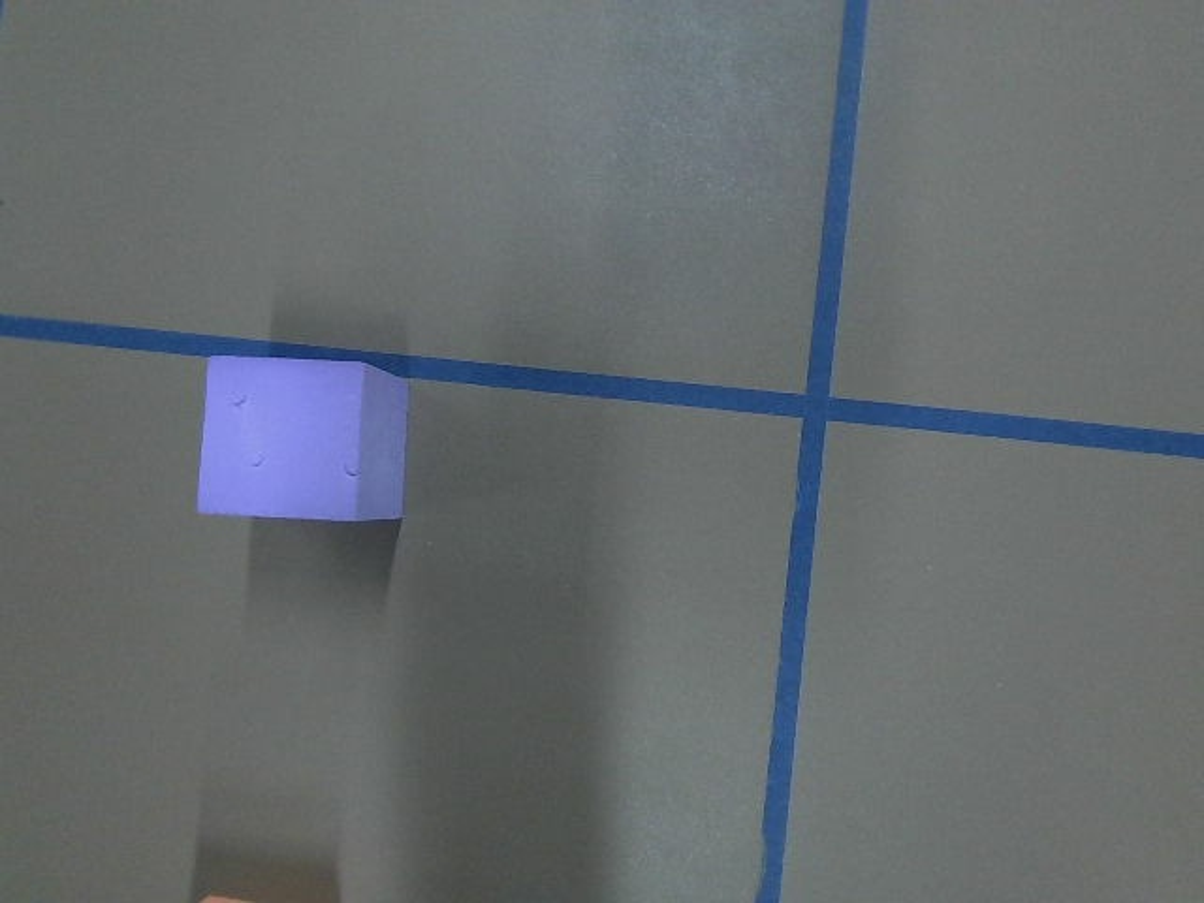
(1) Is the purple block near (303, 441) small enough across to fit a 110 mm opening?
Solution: Yes
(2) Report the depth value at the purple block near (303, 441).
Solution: 327 mm
